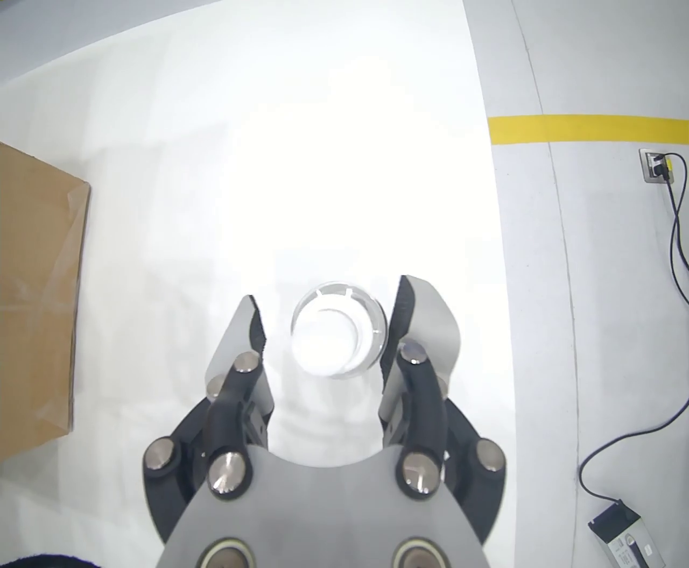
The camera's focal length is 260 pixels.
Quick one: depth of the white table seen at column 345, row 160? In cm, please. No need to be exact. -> Close to 20 cm.
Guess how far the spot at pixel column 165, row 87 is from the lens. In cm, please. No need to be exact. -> The camera is 22 cm from the spot at pixel column 165, row 87.
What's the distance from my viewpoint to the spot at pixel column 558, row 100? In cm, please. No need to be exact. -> That's 83 cm.
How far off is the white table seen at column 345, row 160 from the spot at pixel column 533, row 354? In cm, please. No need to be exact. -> Close to 88 cm.
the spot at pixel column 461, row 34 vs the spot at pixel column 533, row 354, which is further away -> The spot at pixel column 533, row 354, by depth.
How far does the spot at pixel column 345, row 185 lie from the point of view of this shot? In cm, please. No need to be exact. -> Depth: 20 cm.
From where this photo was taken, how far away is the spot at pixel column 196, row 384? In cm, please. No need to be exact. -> I'd say 20 cm.
